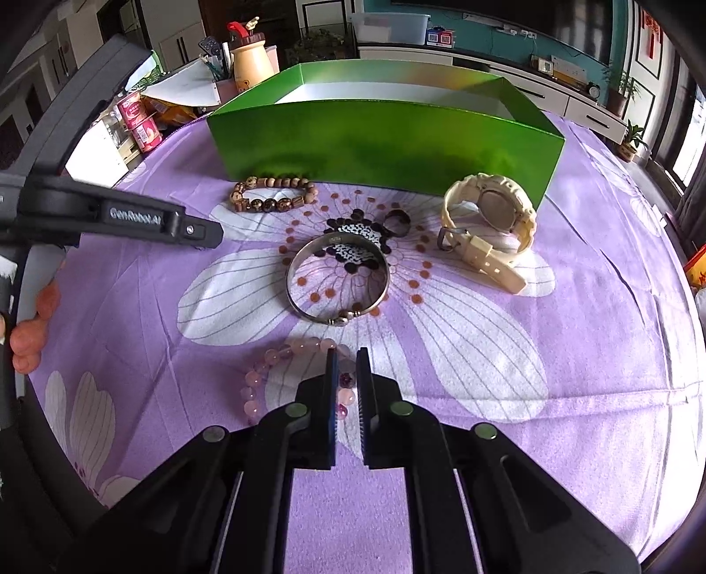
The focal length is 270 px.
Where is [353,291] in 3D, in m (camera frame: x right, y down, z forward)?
(0.003, 0.002, 0.154)

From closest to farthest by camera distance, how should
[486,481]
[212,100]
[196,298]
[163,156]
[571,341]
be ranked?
[486,481], [571,341], [196,298], [163,156], [212,100]

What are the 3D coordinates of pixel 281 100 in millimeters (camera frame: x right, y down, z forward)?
(-83, -231, 270)

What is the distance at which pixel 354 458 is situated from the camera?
104 millimetres

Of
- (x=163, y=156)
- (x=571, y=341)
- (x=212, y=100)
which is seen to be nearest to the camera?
(x=571, y=341)

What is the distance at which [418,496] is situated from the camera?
0.042 meters

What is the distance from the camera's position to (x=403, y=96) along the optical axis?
28.9cm

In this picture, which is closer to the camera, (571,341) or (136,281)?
(571,341)

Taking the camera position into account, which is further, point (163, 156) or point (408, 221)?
point (163, 156)

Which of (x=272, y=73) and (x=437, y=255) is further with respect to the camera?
(x=272, y=73)

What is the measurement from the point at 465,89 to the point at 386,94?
106 mm

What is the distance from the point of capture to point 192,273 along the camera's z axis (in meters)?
0.172

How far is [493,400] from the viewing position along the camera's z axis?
11.2cm

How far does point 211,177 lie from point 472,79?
13.13 inches

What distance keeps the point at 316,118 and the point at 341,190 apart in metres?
0.062

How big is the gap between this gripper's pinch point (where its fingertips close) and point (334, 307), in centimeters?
3.3

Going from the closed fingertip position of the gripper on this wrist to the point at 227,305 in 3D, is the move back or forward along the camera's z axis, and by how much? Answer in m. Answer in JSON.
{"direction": "forward", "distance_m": 0.025}

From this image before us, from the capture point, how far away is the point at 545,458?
0.291 feet

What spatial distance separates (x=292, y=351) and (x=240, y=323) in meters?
0.037

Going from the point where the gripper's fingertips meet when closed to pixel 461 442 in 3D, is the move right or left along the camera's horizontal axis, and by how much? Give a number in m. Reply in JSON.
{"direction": "right", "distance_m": 0.030}

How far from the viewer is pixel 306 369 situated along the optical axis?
0.427 ft

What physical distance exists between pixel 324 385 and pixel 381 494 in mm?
62

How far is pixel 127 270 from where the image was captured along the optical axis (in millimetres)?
182

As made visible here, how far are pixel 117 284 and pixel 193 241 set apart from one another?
108mm

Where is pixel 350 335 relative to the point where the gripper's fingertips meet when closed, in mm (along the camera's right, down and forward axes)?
(0, -12, 10)

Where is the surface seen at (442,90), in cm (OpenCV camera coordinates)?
(12.1, -25.3, 26.6)

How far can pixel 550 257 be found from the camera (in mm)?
155
